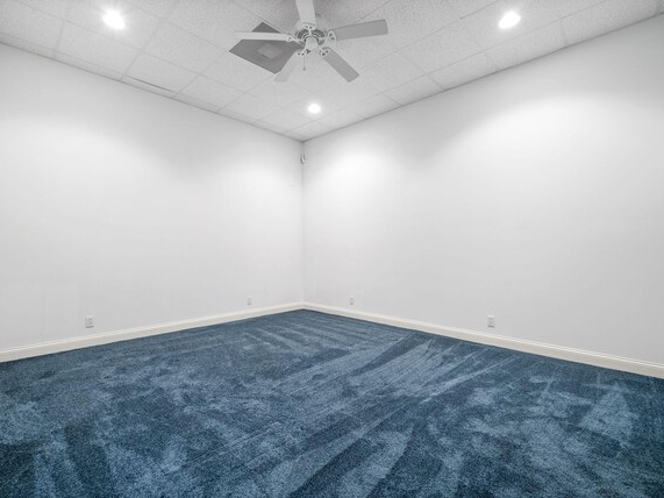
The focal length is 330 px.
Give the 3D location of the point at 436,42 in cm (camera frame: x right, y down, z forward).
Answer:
(106, -210, 338)

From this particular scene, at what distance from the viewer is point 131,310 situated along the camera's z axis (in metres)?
4.06

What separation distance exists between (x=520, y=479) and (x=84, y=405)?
9.27 feet

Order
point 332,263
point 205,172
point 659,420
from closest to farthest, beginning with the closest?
point 659,420, point 205,172, point 332,263

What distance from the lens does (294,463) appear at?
5.73 ft

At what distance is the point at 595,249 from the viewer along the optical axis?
3356 mm

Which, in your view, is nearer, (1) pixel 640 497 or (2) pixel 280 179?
(1) pixel 640 497

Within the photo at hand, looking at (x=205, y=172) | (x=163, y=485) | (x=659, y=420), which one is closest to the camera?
(x=163, y=485)

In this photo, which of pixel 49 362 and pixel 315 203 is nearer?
pixel 49 362

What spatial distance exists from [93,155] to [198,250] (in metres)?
1.73

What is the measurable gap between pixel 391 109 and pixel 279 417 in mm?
4484

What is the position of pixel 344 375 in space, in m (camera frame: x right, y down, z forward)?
(0.11, 1.15, 2.98)

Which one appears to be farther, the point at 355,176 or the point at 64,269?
the point at 355,176

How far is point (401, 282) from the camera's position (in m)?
4.88

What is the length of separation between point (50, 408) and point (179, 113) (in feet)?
12.6

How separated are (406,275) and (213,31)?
374 cm

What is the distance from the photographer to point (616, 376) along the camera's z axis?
3.06 m

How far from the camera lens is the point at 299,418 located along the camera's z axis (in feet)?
7.27

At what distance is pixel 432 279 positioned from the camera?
4.56 meters

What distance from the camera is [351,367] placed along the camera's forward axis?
10.5 ft

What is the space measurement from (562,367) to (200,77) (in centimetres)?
507

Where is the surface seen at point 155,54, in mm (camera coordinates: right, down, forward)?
(-1905, -2095, 3439)

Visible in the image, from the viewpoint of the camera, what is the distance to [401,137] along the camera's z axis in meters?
4.92
